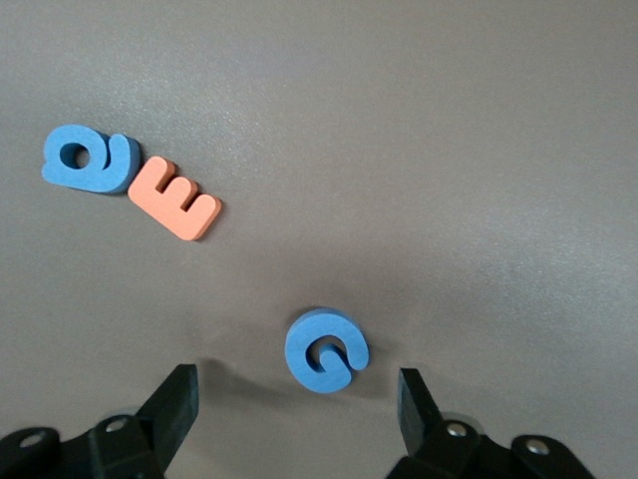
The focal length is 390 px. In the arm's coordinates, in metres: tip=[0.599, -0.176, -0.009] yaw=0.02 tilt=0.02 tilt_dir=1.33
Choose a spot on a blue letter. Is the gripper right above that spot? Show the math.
Blue letter: pixel (327, 348)
Spot straight below the gripper: (297, 389)
Gap right in the picture ~ 0.013 m
Gap up in the picture ~ 0.021 m
Picture right, in the arm's axes = (cos(yaw), sin(yaw)) = (cos(0.02), sin(0.02)) = (1.000, 0.020)
Picture up, in the arm's axes = (-sin(yaw), cos(yaw)) = (-0.020, 1.000)
Move = gap right * picture right + gap up * picture up = 0.013 * (1.000, 0.020) + 0.021 * (-0.020, 1.000) = (0.013, 0.021) m
Goal = tip + move = (0.599, -0.176) + (0.013, 0.021) = (0.612, -0.155) m
Length of the move = sqrt(0.013**2 + 0.021**2) = 0.025 m
Lined up (within 0.02 m)? 0.025 >= 0.02, so no
